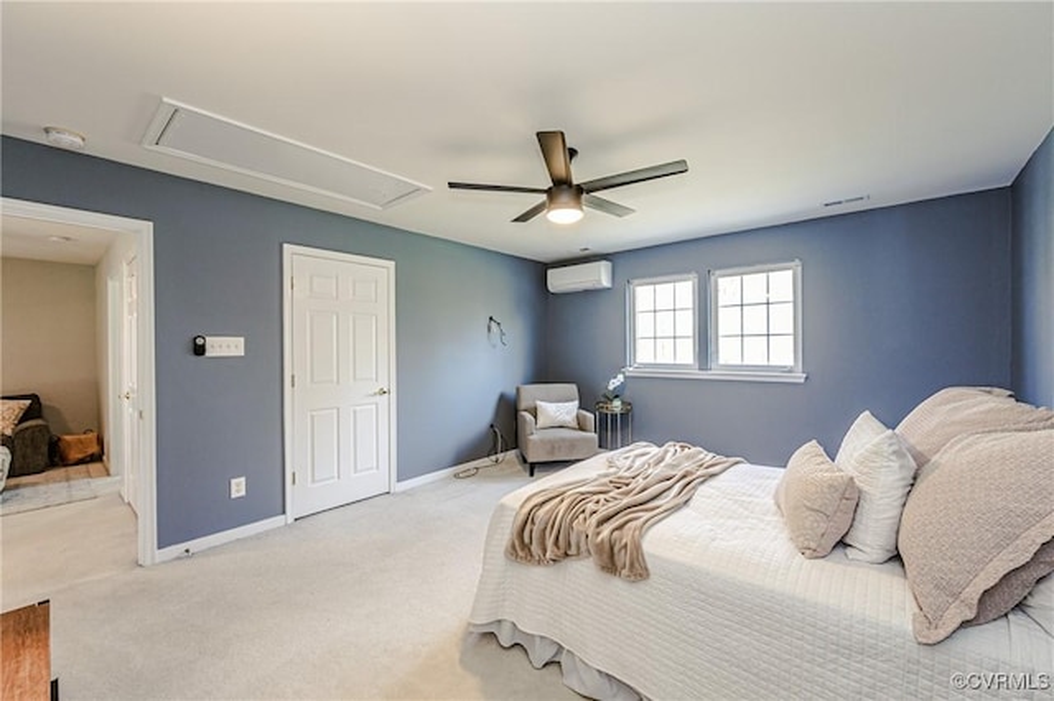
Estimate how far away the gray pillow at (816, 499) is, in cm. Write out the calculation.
Opposite edges: (783, 470), (845, 535)
Actual span ≈ 30.0 cm
Span in pixels = √((845 − 783)² + (535 − 470)²) = 90 px
Focal length ≈ 460 px
Depth = focal length × actual span / span in pixels = 460 × 30.0 / 90 = 153.3 cm
